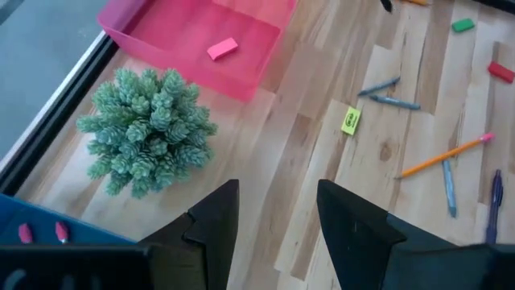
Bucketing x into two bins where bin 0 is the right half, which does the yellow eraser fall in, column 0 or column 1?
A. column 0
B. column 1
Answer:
A
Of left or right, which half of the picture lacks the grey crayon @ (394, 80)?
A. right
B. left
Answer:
B
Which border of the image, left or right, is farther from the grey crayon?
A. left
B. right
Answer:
A
